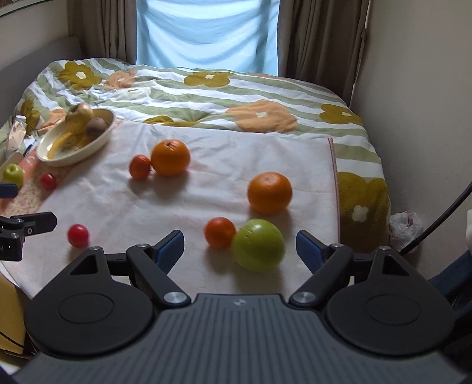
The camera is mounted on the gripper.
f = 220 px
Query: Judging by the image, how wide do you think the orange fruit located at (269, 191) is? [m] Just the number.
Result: 0.057
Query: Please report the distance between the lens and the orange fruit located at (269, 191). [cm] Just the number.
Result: 26.5
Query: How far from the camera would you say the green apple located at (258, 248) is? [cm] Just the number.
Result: 20.5
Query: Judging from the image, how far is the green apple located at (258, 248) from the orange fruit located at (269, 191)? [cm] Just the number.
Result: 8.2
